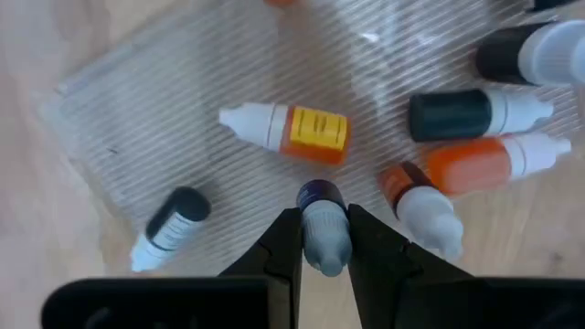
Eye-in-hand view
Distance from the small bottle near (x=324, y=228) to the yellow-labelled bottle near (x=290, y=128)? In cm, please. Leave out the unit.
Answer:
4.2
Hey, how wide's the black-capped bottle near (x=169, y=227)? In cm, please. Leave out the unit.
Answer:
1.8
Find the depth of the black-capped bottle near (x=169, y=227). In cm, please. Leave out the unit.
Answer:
12.8
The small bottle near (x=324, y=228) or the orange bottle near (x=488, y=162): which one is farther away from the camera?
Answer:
orange bottle
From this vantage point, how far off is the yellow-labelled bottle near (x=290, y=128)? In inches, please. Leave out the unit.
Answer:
4.4
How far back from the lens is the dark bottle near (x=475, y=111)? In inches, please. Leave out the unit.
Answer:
4.1
